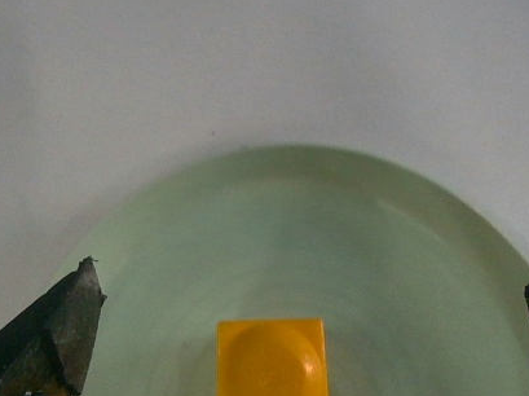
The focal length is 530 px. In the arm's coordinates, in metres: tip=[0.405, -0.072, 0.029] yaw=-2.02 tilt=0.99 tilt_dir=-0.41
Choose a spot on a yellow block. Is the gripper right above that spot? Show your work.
Yellow block: pixel (274, 390)
Going straight down, the gripper lands at: (311, 319)
Offset right in the picture ~ -0.011 m
Offset up in the picture ~ -0.015 m
Picture right, in the arm's axes = (cos(yaw), sin(yaw)) = (cos(-2.02), sin(-2.02)) = (-0.434, -0.901)
Picture up, in the arm's axes = (-sin(yaw), cos(yaw)) = (0.901, -0.434)
Move = offset right * picture right + offset up * picture up = -0.011 * (-0.434, -0.901) + (-0.015) * (0.901, -0.434) = (-0.009, 0.016) m
New position = tip + move = (0.405, -0.072) + (-0.009, 0.016) = (0.396, -0.056) m
Distance to move = sqrt((-0.009)**2 + 0.016**2) = 0.018 m
Lined up (within 0.02 m)? 0.018 < 0.02, so yes
